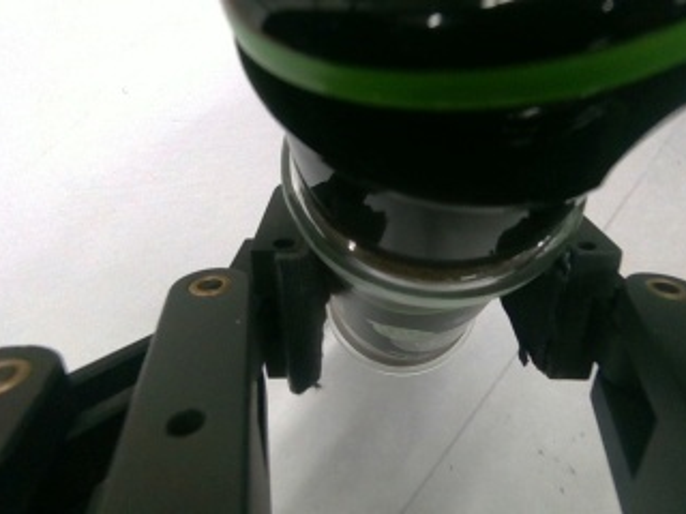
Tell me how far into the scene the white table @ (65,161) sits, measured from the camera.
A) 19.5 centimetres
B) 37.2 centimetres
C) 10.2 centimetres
A) 19.5 centimetres
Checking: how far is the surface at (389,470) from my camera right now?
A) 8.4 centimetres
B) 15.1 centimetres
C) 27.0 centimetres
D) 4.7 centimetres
B) 15.1 centimetres
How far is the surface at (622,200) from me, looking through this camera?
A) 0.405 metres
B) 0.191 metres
B) 0.191 metres
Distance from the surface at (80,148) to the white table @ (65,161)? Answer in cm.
0.8 centimetres
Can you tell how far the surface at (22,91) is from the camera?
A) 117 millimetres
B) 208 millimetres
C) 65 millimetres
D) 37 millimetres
B) 208 millimetres
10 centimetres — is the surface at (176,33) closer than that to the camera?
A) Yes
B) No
B) No
